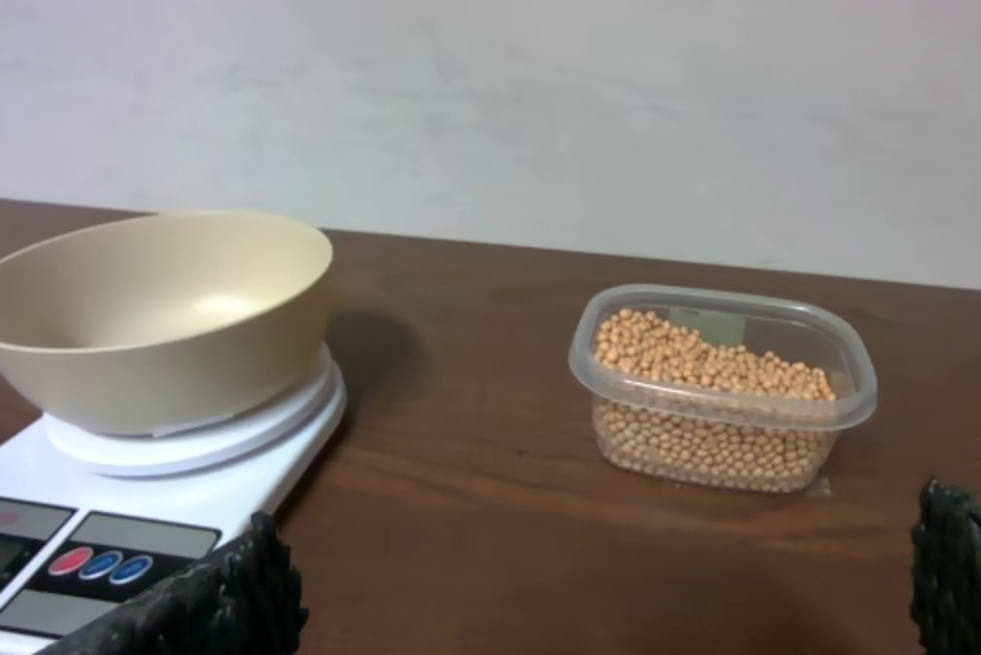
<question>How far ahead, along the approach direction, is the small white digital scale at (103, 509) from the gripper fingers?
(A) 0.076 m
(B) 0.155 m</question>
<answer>B</answer>
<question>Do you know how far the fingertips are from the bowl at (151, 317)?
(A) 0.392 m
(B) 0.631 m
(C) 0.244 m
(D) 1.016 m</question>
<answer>A</answer>
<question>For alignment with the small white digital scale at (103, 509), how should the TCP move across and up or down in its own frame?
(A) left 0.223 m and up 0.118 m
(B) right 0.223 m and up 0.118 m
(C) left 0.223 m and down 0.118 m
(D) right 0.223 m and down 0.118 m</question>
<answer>C</answer>
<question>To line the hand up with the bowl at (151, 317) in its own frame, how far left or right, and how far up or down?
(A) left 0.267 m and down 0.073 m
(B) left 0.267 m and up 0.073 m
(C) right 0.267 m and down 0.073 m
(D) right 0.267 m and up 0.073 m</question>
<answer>A</answer>
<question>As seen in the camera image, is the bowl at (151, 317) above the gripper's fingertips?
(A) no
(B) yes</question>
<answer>B</answer>
